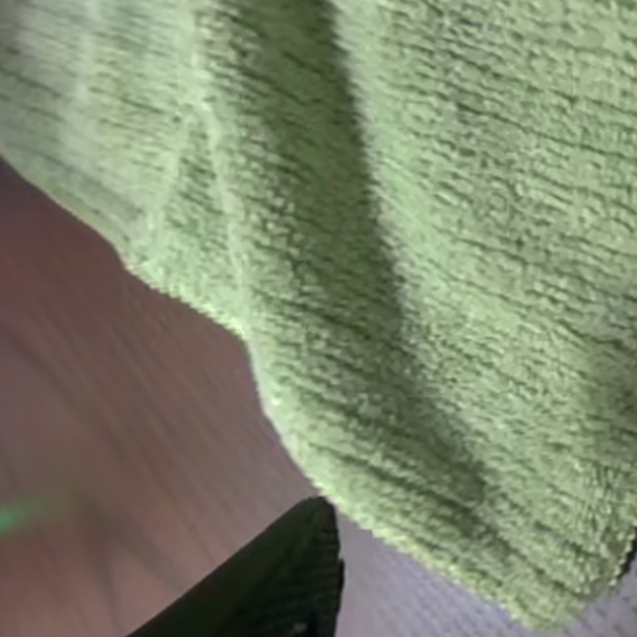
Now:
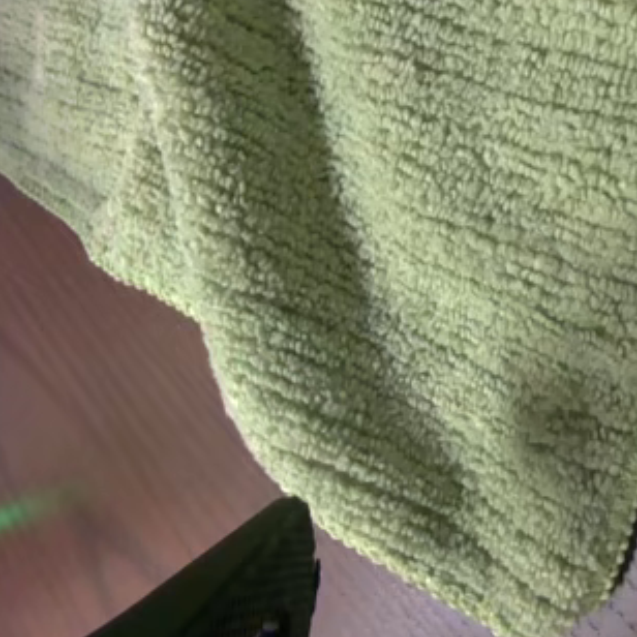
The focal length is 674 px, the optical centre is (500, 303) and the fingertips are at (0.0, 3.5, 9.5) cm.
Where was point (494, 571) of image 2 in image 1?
[513, 560]
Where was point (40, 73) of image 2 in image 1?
[82, 92]
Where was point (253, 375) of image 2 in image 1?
[296, 377]
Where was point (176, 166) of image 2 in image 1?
[232, 186]
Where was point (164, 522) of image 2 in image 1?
[180, 520]
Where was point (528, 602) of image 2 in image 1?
[545, 586]
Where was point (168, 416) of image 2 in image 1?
[191, 419]
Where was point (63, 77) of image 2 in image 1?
[106, 97]
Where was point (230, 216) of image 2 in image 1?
[280, 232]
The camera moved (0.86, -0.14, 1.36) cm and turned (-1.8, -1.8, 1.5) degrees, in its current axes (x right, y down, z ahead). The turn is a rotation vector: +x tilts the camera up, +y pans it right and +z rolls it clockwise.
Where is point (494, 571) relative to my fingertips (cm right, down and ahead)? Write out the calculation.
Same point in image 1: (513, 560)
Lens distortion: small
With the camera's turn undone = (513, 560) rotated by (1.8, 1.8, -1.5) degrees = (540, 536)
Shift in x = 540 - 494 = 46 px
Pixels from centre = 540 - 500 = 40 px
Depth = (focal length × move right - pixels from centre × move ahead) / shift = (674 × 0.86 - 40 × 1.36) / 46 = (579.64 - 54.4) / 46 = 525.24 / 46 = 11.4 cm
Right of the camera = (x - centre x) × depth / focal length = (494 - 500) × 11.4 / 674 = -0.1 cm
Down from the camera = (y - centre y) × depth / focal length = (571 - 303) × 11.4 / 674 = 4.5 cm
Offset = (right, down, depth) - fingertips = (-0.1, 4.5, 11.4) - (0.0, 3.5, 9.5) = (-0.1, 1.0, 1.9) cm
Between the fingers? maybe
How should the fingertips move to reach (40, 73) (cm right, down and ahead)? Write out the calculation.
Same point in image 1: (82, 92)
Lens distortion: small
With the camera's turn undone = (82, 92) rotated by (1.8, 1.8, -1.5) degrees = (101, 83)
Shift in x = 101 - 40 = 61 px
Pixels from centre = 101 - 500 = -399 px
Depth = (focal length × move right - pixels from centre × move ahead) / shift = (674 × 0.86 - (-399) × 1.36) / 61 = (579.64 - (-542.64)) / 61 = 1122.28 / 61 = 18.4 cm
Right of the camera ≈ -12.7 cm
Down from the camera ≈ -6.4 cm
Offset = (right, down, depth) - fingertips = (-12.7, -6.4, 18.4) - (0.0, 3.5, 9.5) = (-12.7, -9.9, 8.9) cm
Between the fingers? no
